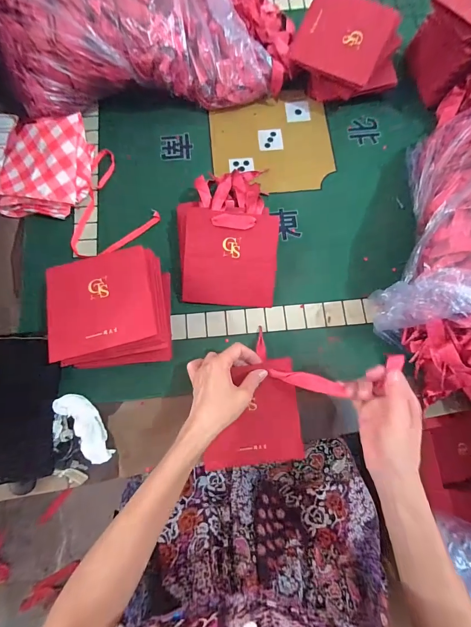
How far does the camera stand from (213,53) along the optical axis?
0.515 meters

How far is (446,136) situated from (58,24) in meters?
0.582

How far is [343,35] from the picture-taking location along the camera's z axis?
0.508 meters

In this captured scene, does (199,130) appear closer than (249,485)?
No

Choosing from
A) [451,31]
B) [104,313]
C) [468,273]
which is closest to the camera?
[468,273]

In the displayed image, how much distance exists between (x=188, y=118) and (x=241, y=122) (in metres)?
0.098

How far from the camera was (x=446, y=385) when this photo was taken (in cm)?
41.9

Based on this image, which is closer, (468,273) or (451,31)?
(468,273)

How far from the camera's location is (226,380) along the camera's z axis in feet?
1.244

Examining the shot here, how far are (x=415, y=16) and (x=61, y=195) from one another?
0.756m

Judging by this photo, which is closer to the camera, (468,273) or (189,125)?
(468,273)

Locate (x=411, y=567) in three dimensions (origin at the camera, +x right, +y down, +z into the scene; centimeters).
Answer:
(18.3, 26.4, 32.2)

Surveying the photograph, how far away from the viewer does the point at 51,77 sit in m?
0.484

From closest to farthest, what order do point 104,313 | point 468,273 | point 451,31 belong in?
point 468,273 → point 104,313 → point 451,31

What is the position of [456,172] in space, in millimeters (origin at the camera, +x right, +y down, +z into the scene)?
(291, -186, 408)

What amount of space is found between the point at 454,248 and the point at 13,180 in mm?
649

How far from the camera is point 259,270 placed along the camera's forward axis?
478mm

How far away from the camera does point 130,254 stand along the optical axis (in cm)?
43.7

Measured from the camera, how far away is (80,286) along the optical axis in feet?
1.379

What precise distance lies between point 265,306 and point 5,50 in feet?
1.807

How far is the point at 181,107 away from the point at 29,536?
3.595 ft

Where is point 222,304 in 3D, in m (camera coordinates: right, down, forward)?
(-0.020, -0.014, 0.482)

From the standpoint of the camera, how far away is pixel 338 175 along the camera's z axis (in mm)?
545
